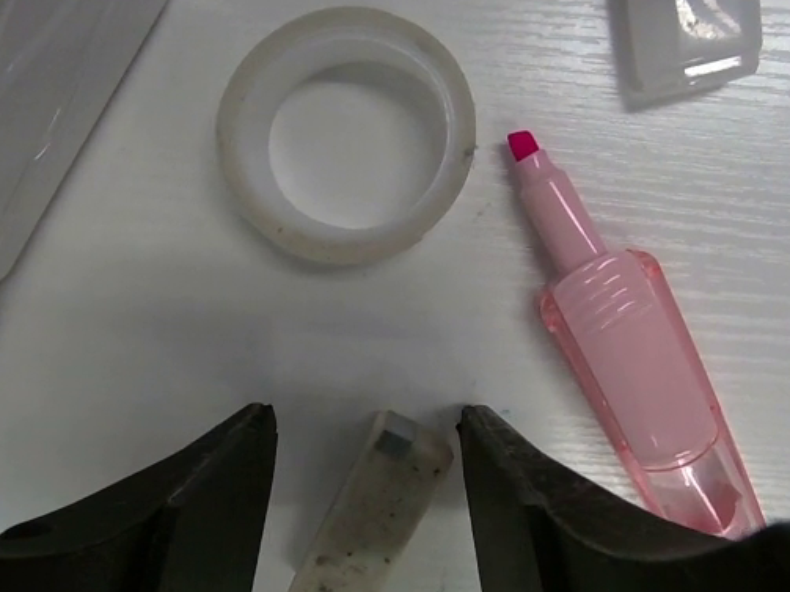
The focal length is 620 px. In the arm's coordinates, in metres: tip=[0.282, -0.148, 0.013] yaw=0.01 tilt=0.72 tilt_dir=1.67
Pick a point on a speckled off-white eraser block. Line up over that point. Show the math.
Speckled off-white eraser block: at (377, 509)
Going straight down, the gripper lands at: (364, 413)
Gap right in the picture ≈ 0.003 m
Gap up in the picture ≈ -0.022 m
Picture right, in the arm's axes = (cos(yaw), sin(yaw)) = (cos(0.01), sin(0.01)) = (1.000, 0.010)
Picture up, in the arm's axes = (-sin(yaw), cos(yaw)) = (-0.010, 1.000)
Move = gap right · picture right + gap up · picture up = 0.003 · (1.000, 0.010) + (-0.022) · (-0.010, 1.000) = (0.003, -0.022) m
New position = tip + move = (0.282, -0.148) + (0.003, -0.022) = (0.285, -0.170) m
Length of the move = √(0.003² + (-0.022)²) = 0.022 m
Lined up already (within 0.02 m)? 0.022 ≥ 0.02, so no
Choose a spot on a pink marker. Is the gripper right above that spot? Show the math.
Pink marker: at (611, 313)
Going straight down, the gripper lands at: (364, 413)
Gap right in the picture ≈ 0.054 m
Gap up in the picture ≈ 0.026 m
Picture right, in the arm's axes = (cos(yaw), sin(yaw)) = (cos(0.01), sin(0.01)) = (1.000, 0.010)
Picture up, in the arm's axes = (-sin(yaw), cos(yaw)) = (-0.010, 1.000)
Move = gap right · picture right + gap up · picture up = 0.054 · (1.000, 0.010) + 0.026 · (-0.010, 1.000) = (0.054, 0.027) m
New position = tip + move = (0.282, -0.148) + (0.054, 0.027) = (0.336, -0.121) m
Length of the move = √(0.054² + 0.027²) = 0.060 m
Lined up (within 0.02 m)? 0.060 ≥ 0.02, so no
